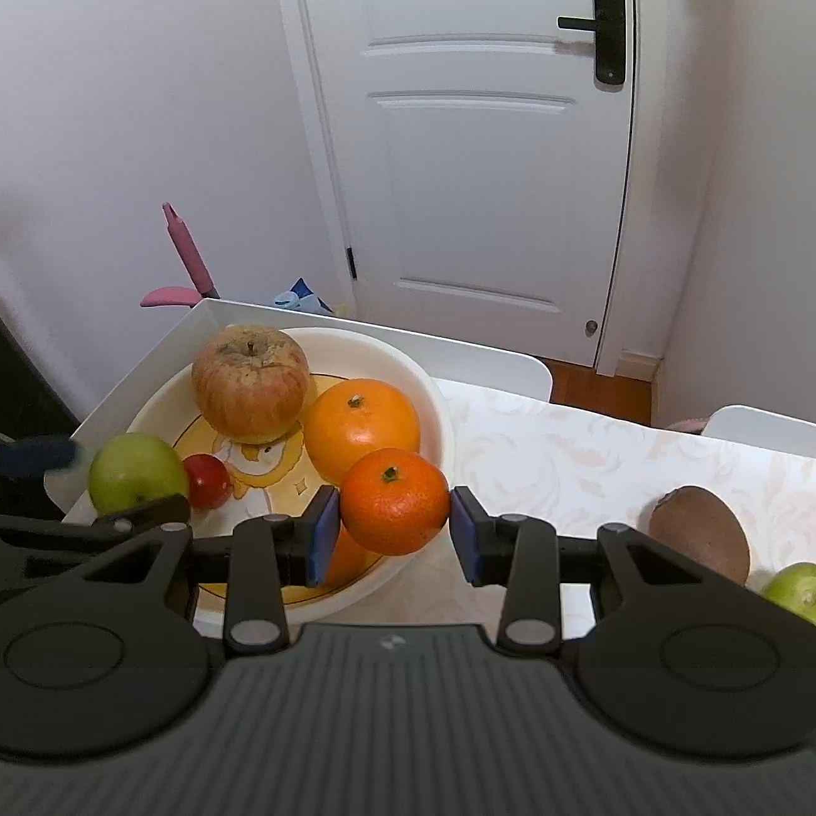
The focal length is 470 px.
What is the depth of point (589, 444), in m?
0.261
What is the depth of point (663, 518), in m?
0.196
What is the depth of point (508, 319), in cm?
133.5
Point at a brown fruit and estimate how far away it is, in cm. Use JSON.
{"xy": [690, 520], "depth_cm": 18.5}
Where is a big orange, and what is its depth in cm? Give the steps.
Location: (358, 417)
Endpoints: (306, 448), (410, 402)
Size in pixels = sqrt((410 - 306)^2 + (448 - 402)^2) = 114 px
Real size: about 5.9 cm
Distance from the camera = focal length * real size / size in pixels = 470 * 5.9 / 114 = 24.3 cm
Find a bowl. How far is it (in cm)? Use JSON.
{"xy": [275, 477], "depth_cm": 26.8}
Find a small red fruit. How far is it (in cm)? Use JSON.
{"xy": [208, 474], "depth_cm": 24.3}
